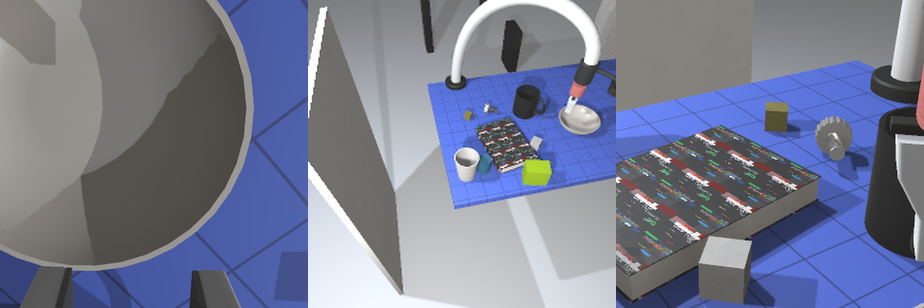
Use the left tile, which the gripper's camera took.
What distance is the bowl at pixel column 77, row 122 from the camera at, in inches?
approximately 8.5 inches

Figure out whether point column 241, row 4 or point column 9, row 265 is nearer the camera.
point column 241, row 4

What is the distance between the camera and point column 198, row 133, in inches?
approximately 8.2 inches

